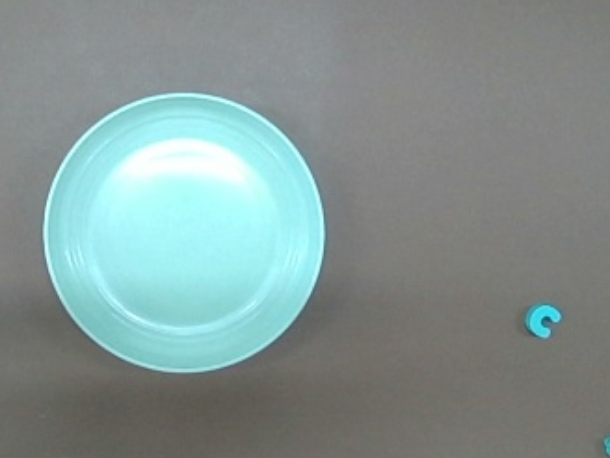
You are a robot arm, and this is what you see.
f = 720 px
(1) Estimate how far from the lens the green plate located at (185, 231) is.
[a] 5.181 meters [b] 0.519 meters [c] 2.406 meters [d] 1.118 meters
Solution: b
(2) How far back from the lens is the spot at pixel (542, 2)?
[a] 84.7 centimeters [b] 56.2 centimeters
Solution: b
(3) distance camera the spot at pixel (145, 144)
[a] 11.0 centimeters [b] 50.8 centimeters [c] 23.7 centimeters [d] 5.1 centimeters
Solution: b
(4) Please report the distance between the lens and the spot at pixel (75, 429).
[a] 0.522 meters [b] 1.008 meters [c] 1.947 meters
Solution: a
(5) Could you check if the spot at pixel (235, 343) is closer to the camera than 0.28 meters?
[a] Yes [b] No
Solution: b
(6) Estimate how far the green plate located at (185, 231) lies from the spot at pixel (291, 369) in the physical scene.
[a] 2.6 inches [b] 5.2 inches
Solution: b
